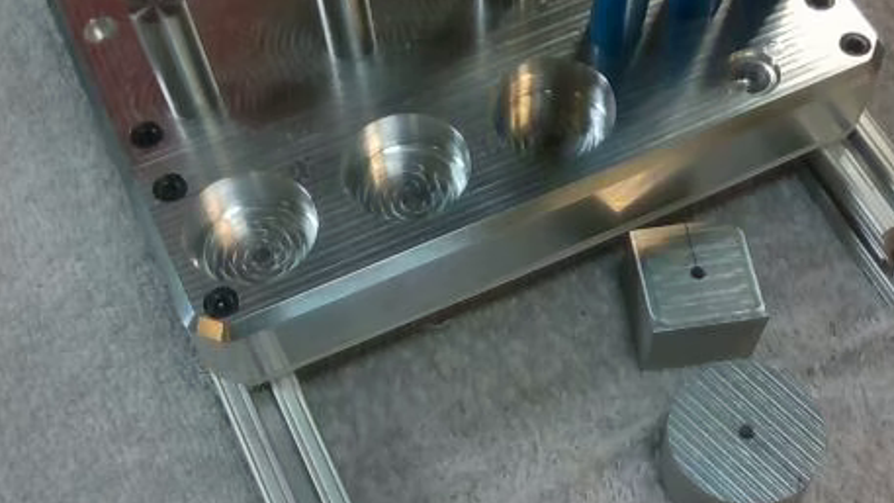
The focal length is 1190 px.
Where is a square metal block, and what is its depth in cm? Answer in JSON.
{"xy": [697, 304], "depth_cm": 38.9}
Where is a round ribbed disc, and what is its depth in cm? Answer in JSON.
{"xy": [744, 431], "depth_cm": 37.0}
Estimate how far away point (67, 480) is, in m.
0.392
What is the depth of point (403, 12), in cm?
40.5
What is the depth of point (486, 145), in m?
0.382
